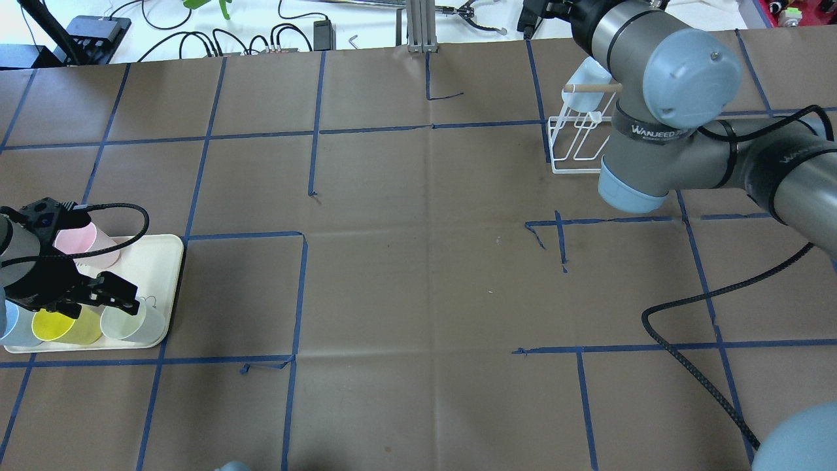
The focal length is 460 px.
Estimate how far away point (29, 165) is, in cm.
100.0
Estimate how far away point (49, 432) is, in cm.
77.0
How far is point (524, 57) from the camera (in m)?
1.044
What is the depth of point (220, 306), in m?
0.842
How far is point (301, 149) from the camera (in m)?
0.979
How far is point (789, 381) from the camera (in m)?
0.742
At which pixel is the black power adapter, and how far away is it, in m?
(324, 36), 1.202 m
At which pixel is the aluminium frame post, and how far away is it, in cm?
(421, 14), 97.5 cm
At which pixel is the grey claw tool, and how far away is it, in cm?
(466, 11), 121.4 cm
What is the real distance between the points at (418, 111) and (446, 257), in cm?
34.6
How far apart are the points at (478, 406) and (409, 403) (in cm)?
11.3
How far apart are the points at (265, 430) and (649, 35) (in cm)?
76.0
